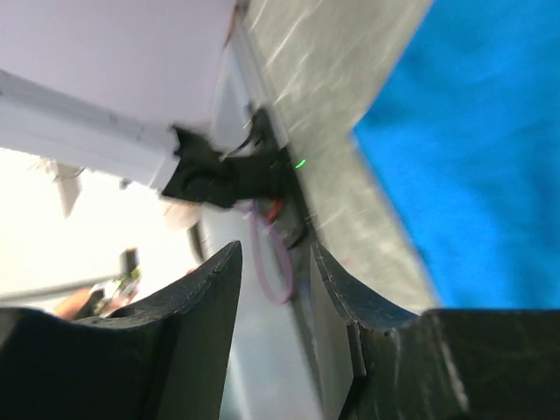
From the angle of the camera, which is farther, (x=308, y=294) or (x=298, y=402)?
(x=298, y=402)

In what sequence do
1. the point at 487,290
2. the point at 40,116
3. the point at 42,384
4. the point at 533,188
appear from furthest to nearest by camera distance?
1. the point at 40,116
2. the point at 487,290
3. the point at 533,188
4. the point at 42,384

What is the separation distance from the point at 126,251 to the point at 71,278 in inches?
15.12

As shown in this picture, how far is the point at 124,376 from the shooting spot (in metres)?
0.05

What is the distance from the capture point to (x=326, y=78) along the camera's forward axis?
1.134ft

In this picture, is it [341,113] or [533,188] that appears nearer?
[533,188]

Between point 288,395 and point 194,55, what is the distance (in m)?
0.58

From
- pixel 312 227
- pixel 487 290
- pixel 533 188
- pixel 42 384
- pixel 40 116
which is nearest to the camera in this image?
pixel 42 384

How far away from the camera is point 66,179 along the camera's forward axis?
1001 mm

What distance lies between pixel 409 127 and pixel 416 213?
2.42 inches

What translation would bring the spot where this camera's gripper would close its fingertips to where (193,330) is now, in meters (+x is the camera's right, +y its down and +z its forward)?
(-0.016, 0.009, -0.072)

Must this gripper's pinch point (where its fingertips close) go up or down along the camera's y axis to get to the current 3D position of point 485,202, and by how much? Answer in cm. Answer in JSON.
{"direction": "up", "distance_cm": 2.2}

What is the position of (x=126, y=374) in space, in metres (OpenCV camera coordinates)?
(-0.025, 0.026, 0.053)

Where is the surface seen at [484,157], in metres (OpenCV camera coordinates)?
(0.116, -0.030, 0.200)

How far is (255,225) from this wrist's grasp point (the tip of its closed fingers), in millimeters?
408

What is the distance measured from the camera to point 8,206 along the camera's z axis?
1782 mm

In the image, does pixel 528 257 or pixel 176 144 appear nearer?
pixel 528 257

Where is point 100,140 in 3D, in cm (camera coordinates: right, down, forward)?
(-17.5, -6.3, 31.9)

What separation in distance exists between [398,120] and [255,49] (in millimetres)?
325

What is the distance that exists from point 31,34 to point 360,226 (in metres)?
0.54

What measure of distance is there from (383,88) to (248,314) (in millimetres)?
494

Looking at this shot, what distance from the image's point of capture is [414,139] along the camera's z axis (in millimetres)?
243

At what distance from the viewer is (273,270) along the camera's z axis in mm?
506

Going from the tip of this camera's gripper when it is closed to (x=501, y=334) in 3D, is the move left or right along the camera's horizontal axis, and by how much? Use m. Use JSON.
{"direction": "right", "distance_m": 0.026}

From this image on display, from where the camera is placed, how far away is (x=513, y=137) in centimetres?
18.5

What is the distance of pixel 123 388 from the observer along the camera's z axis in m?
0.05

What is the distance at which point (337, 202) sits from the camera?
0.35 metres
